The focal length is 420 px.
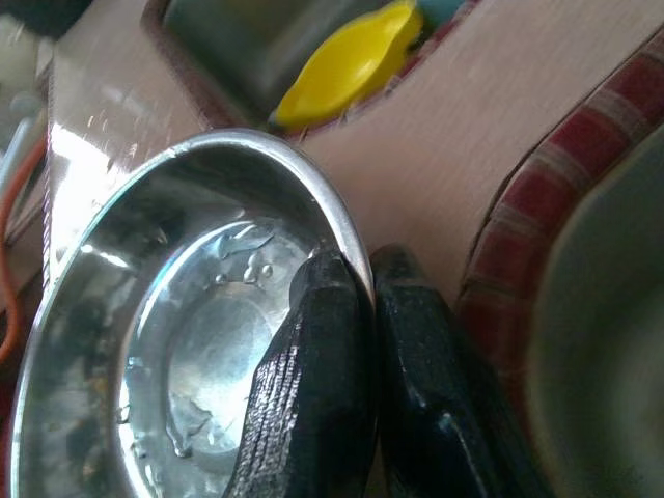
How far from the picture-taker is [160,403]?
15.9cm

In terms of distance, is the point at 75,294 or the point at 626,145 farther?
the point at 75,294

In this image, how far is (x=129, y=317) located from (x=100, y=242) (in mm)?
34

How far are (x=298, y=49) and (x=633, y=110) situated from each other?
0.453 meters

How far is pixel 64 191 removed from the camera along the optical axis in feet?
1.100

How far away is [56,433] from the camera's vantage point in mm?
158

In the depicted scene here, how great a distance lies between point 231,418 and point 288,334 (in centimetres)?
8.8

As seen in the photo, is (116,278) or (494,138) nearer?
(494,138)

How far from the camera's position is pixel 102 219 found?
16.2 cm

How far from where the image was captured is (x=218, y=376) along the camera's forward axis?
0.486ft

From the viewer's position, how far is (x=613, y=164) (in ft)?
0.345

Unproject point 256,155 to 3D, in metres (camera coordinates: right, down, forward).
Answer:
(-0.021, -0.026, 0.122)

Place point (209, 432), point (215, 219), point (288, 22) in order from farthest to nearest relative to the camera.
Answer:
point (288, 22) → point (215, 219) → point (209, 432)

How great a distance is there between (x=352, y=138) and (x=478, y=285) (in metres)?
0.076

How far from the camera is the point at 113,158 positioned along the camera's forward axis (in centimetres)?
29.9

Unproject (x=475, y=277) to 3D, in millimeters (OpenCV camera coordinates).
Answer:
(36, 8, 103)

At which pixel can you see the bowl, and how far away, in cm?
(157, 332), 17.0 cm

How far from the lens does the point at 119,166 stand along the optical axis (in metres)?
0.285
